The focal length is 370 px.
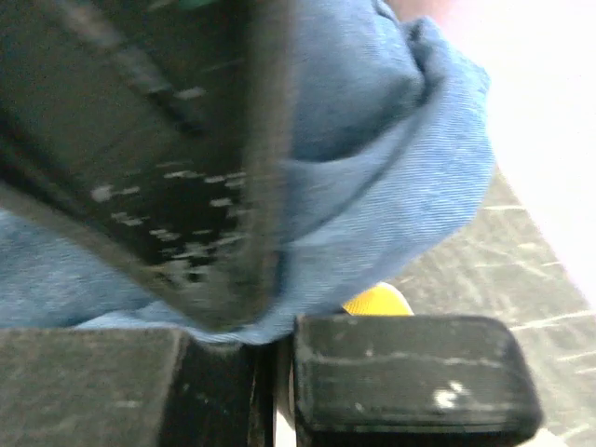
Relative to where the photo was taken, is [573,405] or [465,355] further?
[573,405]

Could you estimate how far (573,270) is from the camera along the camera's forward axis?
18.06 inches

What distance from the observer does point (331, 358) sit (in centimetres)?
3.8

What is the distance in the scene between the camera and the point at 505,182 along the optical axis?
1.617 ft

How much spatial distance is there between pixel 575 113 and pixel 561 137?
0.03 m

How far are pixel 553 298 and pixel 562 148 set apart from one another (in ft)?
0.59

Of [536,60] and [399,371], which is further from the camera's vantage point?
[536,60]

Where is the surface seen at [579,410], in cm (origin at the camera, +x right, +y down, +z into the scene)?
(30.1, 20.7, 39.7)

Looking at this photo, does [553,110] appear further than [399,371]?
Yes

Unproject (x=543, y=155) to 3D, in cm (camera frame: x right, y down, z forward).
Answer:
(29.4, -8.1, 44.8)

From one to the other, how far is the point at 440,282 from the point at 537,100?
0.25 meters

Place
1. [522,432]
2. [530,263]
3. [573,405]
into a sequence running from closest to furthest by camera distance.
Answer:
[522,432] → [573,405] → [530,263]

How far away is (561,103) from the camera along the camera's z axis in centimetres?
41.4

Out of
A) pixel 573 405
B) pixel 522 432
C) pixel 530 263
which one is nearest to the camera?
pixel 522 432

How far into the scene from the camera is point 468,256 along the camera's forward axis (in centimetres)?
43.5

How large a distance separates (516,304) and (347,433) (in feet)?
1.53

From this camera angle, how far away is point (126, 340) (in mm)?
37

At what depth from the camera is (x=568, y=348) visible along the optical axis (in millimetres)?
422

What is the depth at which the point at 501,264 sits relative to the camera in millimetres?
442

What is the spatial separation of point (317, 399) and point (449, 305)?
40.9 cm

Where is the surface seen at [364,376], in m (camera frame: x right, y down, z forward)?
(0.006, 0.016, 0.037)

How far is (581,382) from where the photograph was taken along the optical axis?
41.0cm

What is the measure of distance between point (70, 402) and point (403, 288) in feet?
1.28
